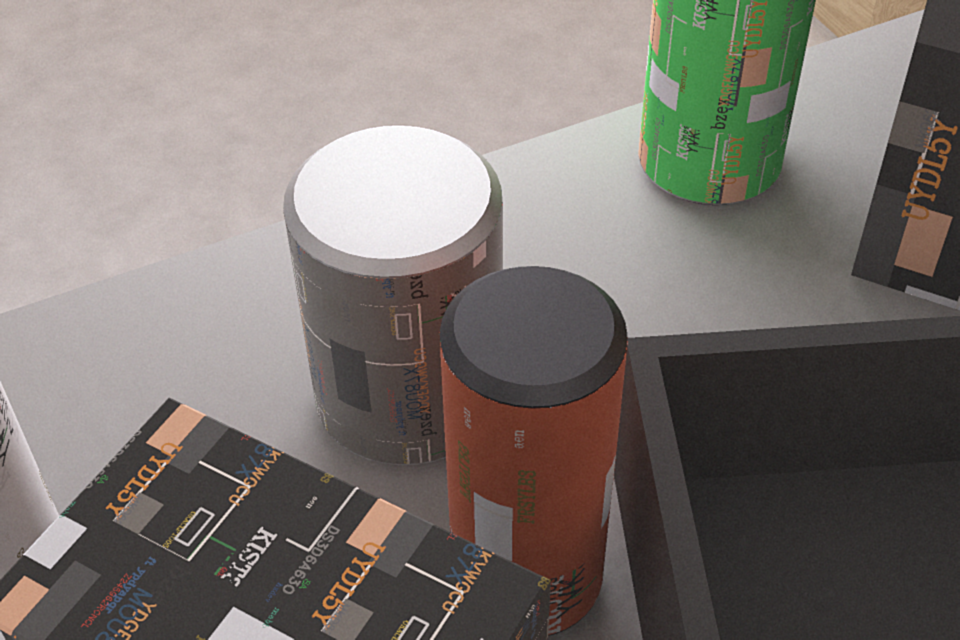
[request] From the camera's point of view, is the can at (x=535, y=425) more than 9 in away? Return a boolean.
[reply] True
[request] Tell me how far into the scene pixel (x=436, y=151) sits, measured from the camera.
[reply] About 18.1 in.
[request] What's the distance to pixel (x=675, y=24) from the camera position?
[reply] About 21.2 in.
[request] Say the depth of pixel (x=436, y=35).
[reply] About 88.3 in.
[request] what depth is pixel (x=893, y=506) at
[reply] About 19.2 in.
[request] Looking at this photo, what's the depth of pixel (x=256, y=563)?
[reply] About 10.8 in.
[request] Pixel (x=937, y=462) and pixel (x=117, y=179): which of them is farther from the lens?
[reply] Pixel (x=117, y=179).
